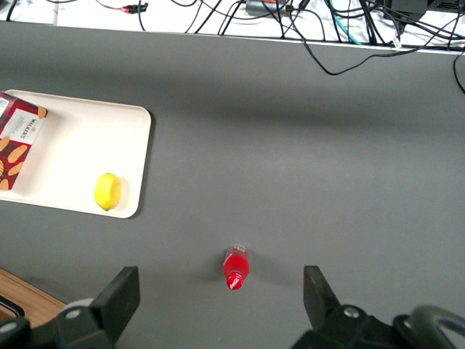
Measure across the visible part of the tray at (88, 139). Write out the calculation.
True size ≈ 26.6 cm
Edges: (64, 208), (79, 99)
Apparent size = √((79 − 64)² + (208 − 99)²) = 110 px
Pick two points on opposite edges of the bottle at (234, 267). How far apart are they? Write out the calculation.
True size ≈ 4.8 cm
Edges: (223, 267), (248, 267)
Apparent size = 248 − 223 = 25 px
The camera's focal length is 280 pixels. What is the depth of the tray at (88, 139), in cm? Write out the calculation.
Distance from the camera = focal length × true size ÷ apparent size = 280 × 26.6 ÷ 110 = 67.7 cm
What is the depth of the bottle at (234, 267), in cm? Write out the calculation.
Distance from the camera = focal length × true size ÷ apparent size = 280 × 4.8 ÷ 25 = 53.8 cm
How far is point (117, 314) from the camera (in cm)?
11.8
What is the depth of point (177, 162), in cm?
66.5
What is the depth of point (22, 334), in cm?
9.4
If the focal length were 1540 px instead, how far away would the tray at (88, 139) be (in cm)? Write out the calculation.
Distance from the camera = focal length × true size ÷ apparent size = 1540 × 26.6 ÷ 110 = 372.4 cm
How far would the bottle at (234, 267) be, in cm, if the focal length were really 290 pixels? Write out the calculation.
Distance from the camera = focal length × true size ÷ apparent size = 290 × 4.8 ÷ 25 = 55.7 cm
